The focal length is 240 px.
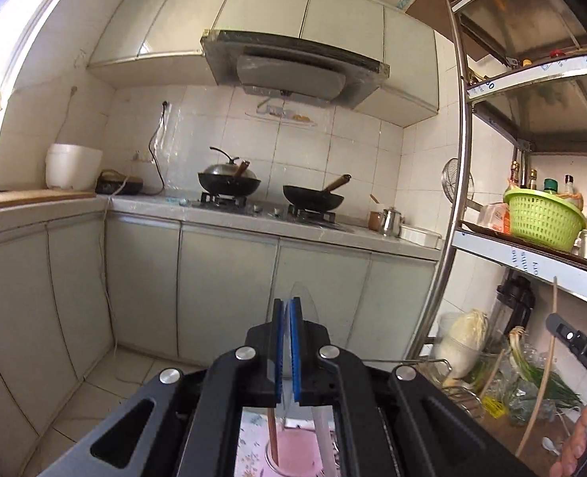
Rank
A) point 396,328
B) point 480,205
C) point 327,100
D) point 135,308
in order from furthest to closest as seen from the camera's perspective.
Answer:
point 327,100 > point 396,328 > point 135,308 > point 480,205

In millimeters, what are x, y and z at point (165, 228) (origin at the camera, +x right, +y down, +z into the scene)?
(-513, -44, 883)

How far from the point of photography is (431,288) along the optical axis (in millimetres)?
1075

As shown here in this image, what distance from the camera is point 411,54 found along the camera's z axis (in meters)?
1.001

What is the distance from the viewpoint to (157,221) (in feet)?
2.867

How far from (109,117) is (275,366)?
1.939 m

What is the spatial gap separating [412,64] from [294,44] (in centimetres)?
71.7

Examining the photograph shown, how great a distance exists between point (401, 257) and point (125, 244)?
1218mm

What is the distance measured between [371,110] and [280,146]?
63.9cm

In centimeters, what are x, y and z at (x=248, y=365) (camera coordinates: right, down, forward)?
(-1.5, 4.3, 7.4)

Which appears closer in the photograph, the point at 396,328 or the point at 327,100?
the point at 396,328

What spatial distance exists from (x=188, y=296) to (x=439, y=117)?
1.599 metres

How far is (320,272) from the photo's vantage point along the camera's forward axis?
99.3cm

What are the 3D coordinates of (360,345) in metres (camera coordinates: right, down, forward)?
(0.335, 0.524, 1.092)

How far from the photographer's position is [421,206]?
125.1cm

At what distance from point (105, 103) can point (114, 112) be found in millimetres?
107

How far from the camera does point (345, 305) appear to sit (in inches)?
40.73

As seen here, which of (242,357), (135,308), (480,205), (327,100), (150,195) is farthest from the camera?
(327,100)

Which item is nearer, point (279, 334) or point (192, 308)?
point (279, 334)

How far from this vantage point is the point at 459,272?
2.923 ft

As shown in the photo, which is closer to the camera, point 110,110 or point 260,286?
point 260,286

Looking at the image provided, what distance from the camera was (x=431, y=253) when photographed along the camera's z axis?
1042mm

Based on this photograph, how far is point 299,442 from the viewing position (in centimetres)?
18.8
